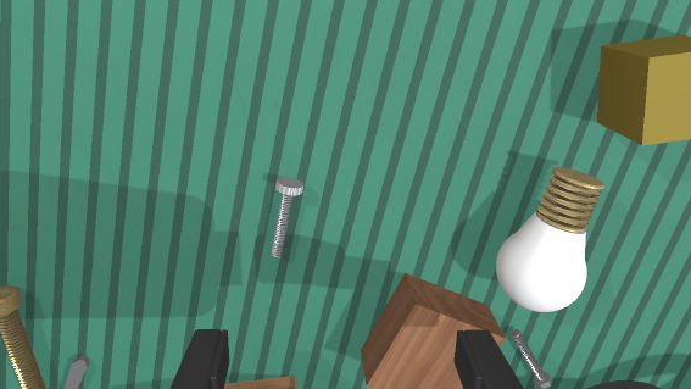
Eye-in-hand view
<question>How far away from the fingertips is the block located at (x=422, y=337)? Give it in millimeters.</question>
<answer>Approximately 35mm</answer>
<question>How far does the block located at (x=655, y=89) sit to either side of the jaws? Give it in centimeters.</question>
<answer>Right: 9.0cm</answer>
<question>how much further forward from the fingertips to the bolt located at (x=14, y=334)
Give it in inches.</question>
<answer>Approximately 1.0in</answer>
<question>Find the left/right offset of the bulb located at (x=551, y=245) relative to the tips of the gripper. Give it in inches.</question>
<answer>Right: 2.7in</answer>
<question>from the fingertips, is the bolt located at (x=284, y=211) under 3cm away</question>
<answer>No</answer>
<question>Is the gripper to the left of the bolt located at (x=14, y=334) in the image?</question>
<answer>No</answer>
